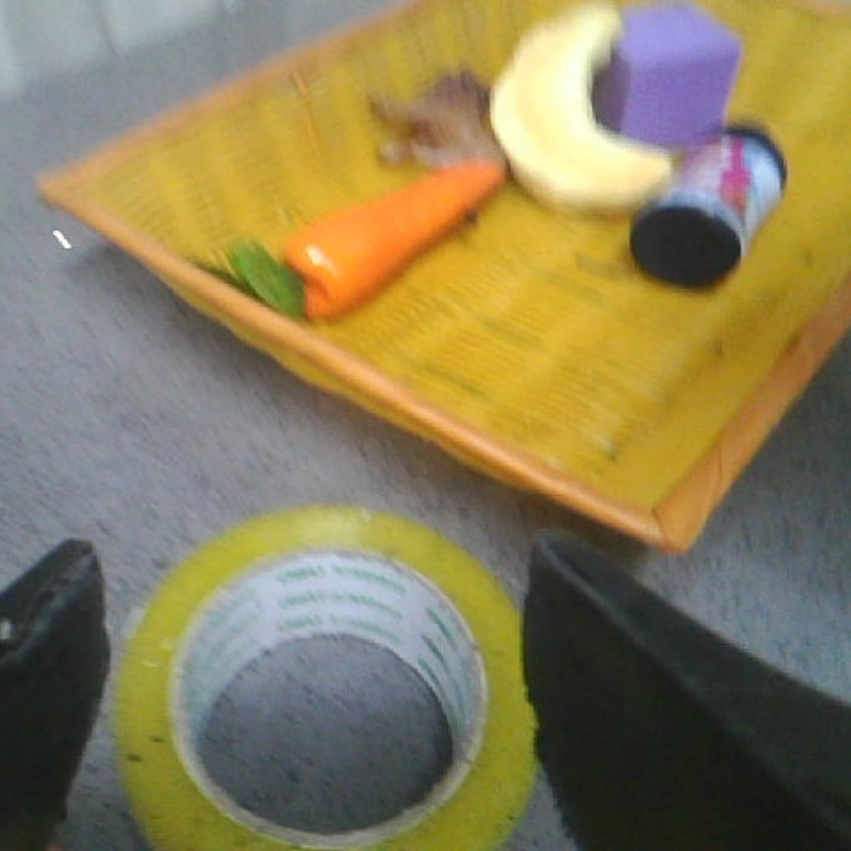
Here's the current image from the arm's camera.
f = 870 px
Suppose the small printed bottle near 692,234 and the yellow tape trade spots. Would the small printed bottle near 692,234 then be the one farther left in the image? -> yes
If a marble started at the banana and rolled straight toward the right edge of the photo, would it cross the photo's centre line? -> no
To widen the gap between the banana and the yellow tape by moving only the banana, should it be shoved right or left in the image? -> right
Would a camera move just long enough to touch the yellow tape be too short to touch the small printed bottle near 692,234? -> yes
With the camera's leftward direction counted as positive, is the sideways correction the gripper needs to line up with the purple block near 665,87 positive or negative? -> negative
